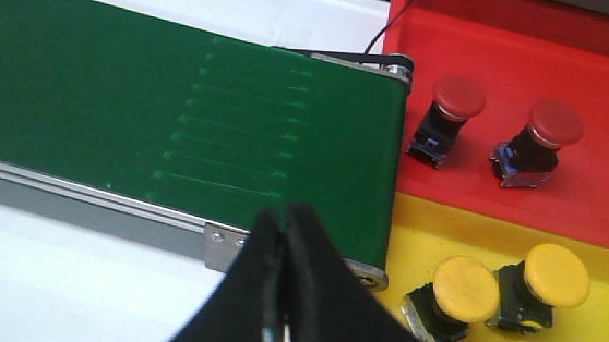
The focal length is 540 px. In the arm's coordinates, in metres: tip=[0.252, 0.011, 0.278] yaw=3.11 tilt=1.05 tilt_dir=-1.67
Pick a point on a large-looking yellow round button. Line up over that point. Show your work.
Large-looking yellow round button: pixel (465, 289)
Spot straight below the gripper: below the picture
Error right in the picture ≈ 0.121 m
Error up in the picture ≈ 0.064 m
Picture right, in the arm's axes = (cos(yaw), sin(yaw)) = (cos(3.11), sin(3.11)) = (-1.000, 0.032)
Picture up, in the arm's axes = (-sin(yaw), cos(yaw)) = (-0.032, -1.000)
Move = error right × picture right + error up × picture up = 0.121 × (-1.000, 0.032) + 0.064 × (-0.032, -1.000) = (-0.123, -0.060) m
Target = tip + move = (0.252, 0.011) + (-0.123, -0.060) = (0.129, -0.049) m
Distance to move = √((-0.123)² + (-0.060)²) = 0.137 m
Lined up before the move (within 0.02 m)? 0.137 ≥ 0.02, so no
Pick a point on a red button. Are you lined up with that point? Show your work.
Red button: pixel (458, 94)
Spot straight below the gripper: below the picture
Error right in the picture ≈ 0.146 m
Error up in the picture ≈ 0.203 m
Picture right, in the arm's axes = (cos(yaw), sin(yaw)) = (cos(3.11), sin(3.11)) = (-1.000, 0.032)
Picture up, in the arm's axes = (-sin(yaw), cos(yaw)) = (-0.032, -1.000)
Move = error right × picture right + error up × picture up = 0.146 × (-1.000, 0.032) + 0.203 × (-0.032, -1.000) = (-0.152, -0.198) m
Target = tip + move = (0.252, 0.011) + (-0.152, -0.198) = (0.100, -0.187) m
Distance to move = √((-0.152)² + (-0.198)²) = 0.250 m
Lined up (within 0.02 m)? 0.250 ≥ 0.02, so no
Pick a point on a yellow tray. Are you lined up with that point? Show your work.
Yellow tray: pixel (589, 339)
Spot straight below the gripper: below the picture
Error right in the picture ≈ 0.239 m
Error up in the picture ≈ 0.062 m
Picture right, in the arm's axes = (cos(yaw), sin(yaw)) = (cos(3.11), sin(3.11)) = (-1.000, 0.032)
Picture up, in the arm's axes = (-sin(yaw), cos(yaw)) = (-0.032, -1.000)
Move = error right × picture right + error up × picture up = 0.239 × (-1.000, 0.032) + 0.062 × (-0.032, -1.000) = (-0.241, -0.054) m
Target = tip + move = (0.252, 0.011) + (-0.241, -0.054) = (0.011, -0.043) m
Distance to move = √((-0.241)² + (-0.054)²) = 0.247 m
Lined up (within 0.02 m)? 0.247 ≥ 0.02, so no
